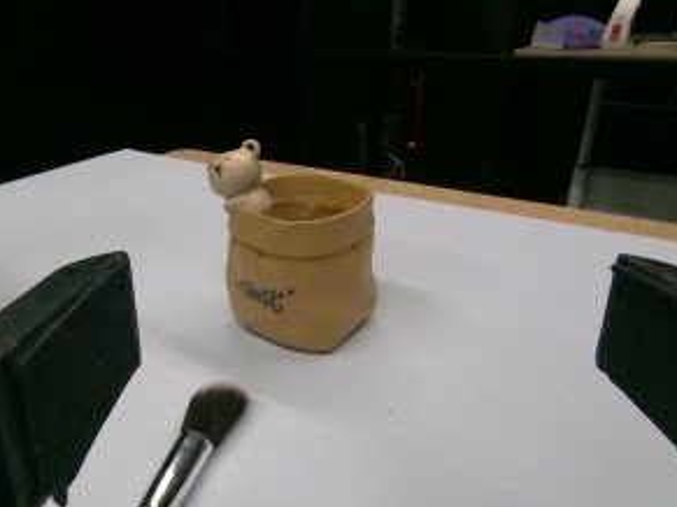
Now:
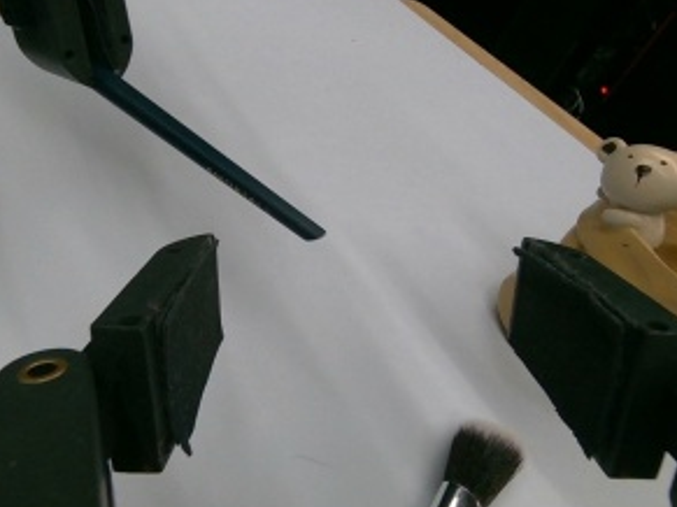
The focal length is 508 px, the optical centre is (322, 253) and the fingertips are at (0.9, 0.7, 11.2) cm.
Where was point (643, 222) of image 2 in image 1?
[245, 198]
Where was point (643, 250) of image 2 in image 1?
[251, 216]
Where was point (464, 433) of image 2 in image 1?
[193, 399]
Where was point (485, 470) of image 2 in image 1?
[204, 413]
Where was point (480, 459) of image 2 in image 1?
[199, 407]
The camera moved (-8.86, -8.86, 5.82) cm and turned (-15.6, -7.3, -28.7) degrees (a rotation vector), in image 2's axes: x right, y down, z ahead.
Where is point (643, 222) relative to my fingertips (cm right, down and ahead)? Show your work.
Same point in image 1: (245, 198)
Lens distortion: small
Corrected for the turn = (245, 198) rotated by (15.6, 7.3, 28.7) degrees = (379, 40)
Shift in x = 379 - 643 = -264 px
Pixels from centre = 379 - 322 = 57 px
Depth = (focal length * move right - pixels from centre * move ahead) / shift = (508 * (-8.86) - 57 * 5.82) / (-264) = (-4500.88 - 331.74) / (-264) = -4832.62 / (-264) = 18.3 cm
Right of the camera = (x - centre x) * depth / focal length = (643 - 322) * 18.3 / 508 = 11.6 cm
Down from the camera = (y - centre y) * depth / focal length = (222 - 253) * 18.3 / 508 = -1.1 cm
Offset = (right, down, depth) - fingertips = (11.6, -1.1, 18.3) - (0.9, 0.7, 11.2) = (10.7, -1.8, 7.1) cm
Between the fingers? no
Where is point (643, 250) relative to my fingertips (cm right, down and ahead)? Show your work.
Same point in image 1: (251, 216)
Lens distortion: small
Corrected for the turn = (251, 216) rotated by (15.6, 7.3, 28.7) degrees = (375, 61)
Shift in x = 375 - 643 = -268 px
Pixels from centre = 375 - 322 = 53 px
Depth = (focal length * move right - pixels from centre * move ahead) / shift = (508 * (-8.86) - 53 * 5.82) / (-268) = (-4500.88 - 308.46) / (-268) = -4809.34 / (-268) = 17.9 cm
Right of the camera = (x - centre x) * depth / focal length = (643 - 322) * 17.9 / 508 = 11.3 cm
Down from the camera = (y - centre y) * depth / focal length = (250 - 253) * 17.9 / 508 = -0.1 cm
Offset = (right, down, depth) - fingertips = (11.3, -0.1, 17.9) - (0.9, 0.7, 11.2) = (10.4, -0.8, 6.7) cm
Between the fingers? no
